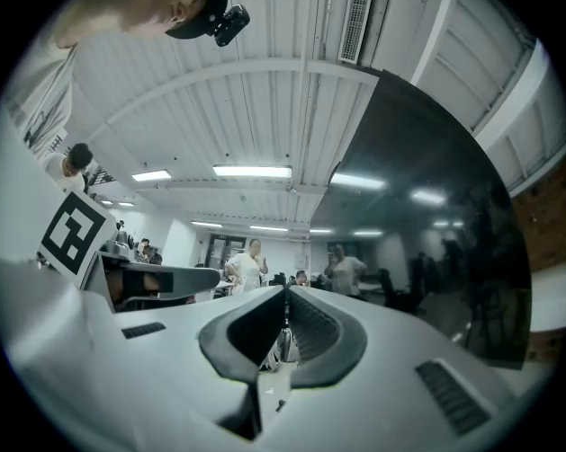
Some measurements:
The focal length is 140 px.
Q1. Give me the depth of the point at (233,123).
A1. approximately 1514 millimeters

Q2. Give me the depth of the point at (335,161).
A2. approximately 1994 millimeters

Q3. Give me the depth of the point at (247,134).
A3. approximately 1676 millimeters

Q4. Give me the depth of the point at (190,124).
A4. approximately 1462 millimeters

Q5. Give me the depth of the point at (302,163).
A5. approximately 2133 millimeters

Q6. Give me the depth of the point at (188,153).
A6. approximately 1978 millimeters

